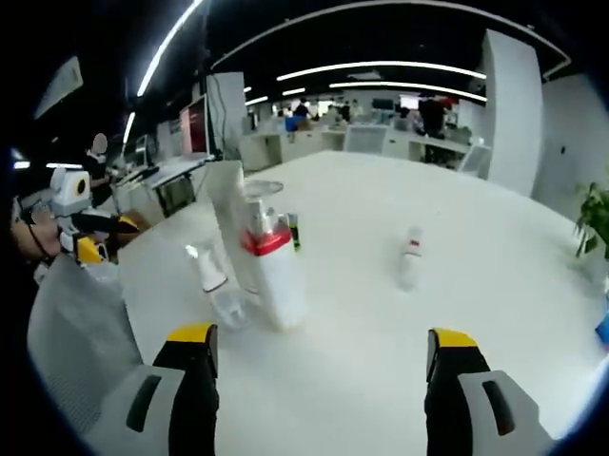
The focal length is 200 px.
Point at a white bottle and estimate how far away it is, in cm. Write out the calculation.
Pixel: (276, 268)
Endpoints: (251, 270), (297, 256)
Size in the image = √((297 - 251)² + (270 - 256)²) = 48 px
Real size ≈ 4.3 cm
Depth = focal length · real size / size in the image = 200 · 4.3 / 48 = 17.9 cm
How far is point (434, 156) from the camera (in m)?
2.17
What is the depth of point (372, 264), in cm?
30.8
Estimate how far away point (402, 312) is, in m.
0.23
